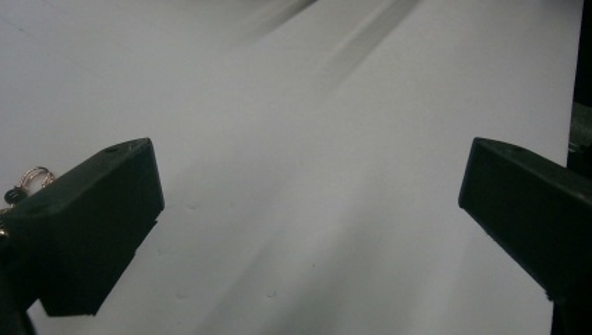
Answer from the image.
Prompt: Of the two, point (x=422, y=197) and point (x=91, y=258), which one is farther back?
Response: point (x=422, y=197)

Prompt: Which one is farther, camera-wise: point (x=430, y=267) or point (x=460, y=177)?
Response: point (x=460, y=177)

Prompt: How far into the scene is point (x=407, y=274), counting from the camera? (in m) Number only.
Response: 0.141

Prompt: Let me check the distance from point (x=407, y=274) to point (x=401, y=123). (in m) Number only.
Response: 0.097

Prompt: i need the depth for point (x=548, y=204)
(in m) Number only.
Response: 0.062

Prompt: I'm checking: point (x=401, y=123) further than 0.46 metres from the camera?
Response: No

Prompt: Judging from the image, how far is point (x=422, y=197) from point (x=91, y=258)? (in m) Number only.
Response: 0.152

